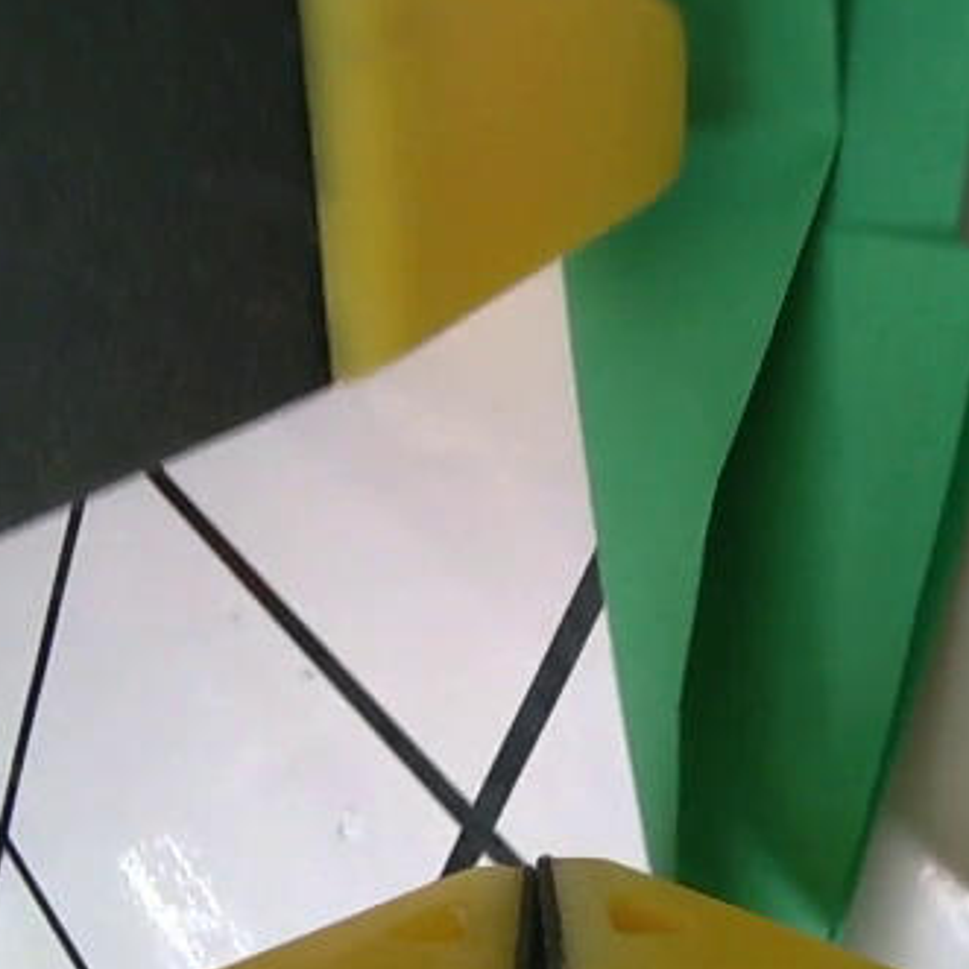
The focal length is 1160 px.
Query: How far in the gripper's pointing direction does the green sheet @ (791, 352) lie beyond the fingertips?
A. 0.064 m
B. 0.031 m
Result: B
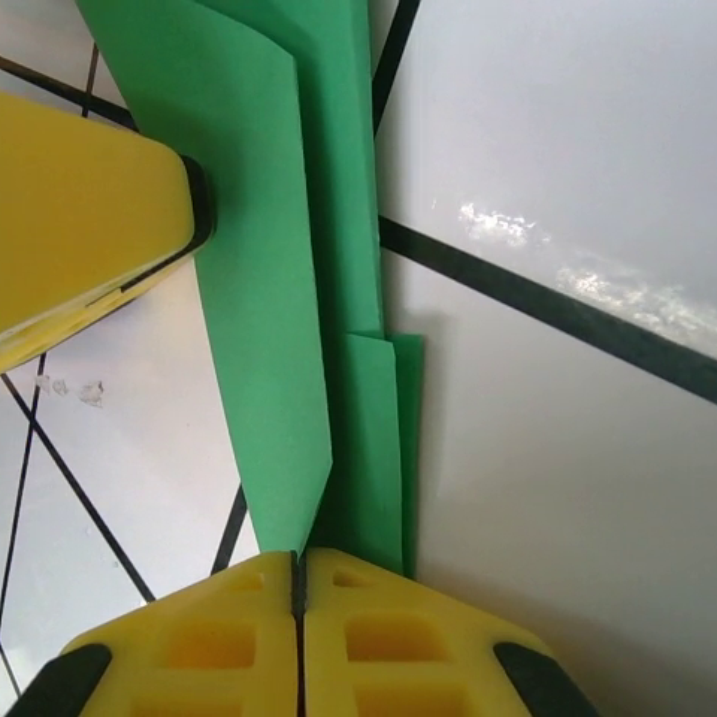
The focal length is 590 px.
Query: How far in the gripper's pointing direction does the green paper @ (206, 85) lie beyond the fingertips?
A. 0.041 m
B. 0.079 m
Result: A
